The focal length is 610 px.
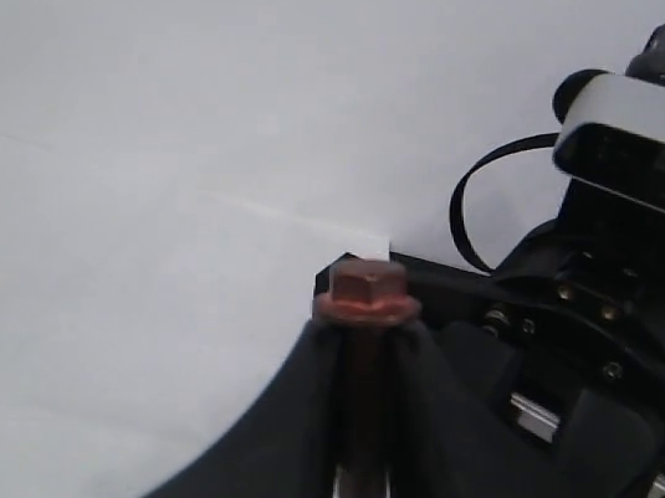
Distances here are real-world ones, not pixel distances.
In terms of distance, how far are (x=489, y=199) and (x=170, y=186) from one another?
0.374 metres

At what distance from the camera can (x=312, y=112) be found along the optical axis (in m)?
0.666

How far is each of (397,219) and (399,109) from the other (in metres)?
0.138

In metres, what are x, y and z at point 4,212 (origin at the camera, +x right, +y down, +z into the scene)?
(-0.332, -0.038, 0.641)

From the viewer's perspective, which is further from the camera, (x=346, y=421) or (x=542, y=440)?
(x=542, y=440)

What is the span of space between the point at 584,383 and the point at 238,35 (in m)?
0.549

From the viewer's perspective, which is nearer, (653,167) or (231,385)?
(653,167)

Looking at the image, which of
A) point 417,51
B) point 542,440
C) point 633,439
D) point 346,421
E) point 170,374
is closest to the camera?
point 346,421

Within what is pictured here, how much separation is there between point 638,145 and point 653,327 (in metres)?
0.051

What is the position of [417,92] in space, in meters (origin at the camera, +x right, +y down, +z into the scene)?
(0.091, -0.168, 0.646)

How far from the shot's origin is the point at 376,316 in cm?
10.8

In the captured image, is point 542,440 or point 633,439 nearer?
point 633,439

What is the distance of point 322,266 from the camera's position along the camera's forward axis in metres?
0.695

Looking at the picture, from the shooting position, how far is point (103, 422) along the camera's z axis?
468 millimetres

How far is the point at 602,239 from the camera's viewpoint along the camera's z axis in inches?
7.69

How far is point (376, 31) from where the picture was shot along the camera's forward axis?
0.614m

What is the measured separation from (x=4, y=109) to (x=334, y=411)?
71.3cm

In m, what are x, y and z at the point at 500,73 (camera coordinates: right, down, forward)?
(0.176, -0.184, 0.629)

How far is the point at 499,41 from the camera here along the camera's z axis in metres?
0.611

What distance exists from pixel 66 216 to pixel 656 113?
2.042ft

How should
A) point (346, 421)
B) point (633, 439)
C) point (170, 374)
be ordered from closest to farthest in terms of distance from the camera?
1. point (346, 421)
2. point (633, 439)
3. point (170, 374)

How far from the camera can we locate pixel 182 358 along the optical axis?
53.5 cm

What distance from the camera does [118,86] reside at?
2.184 ft
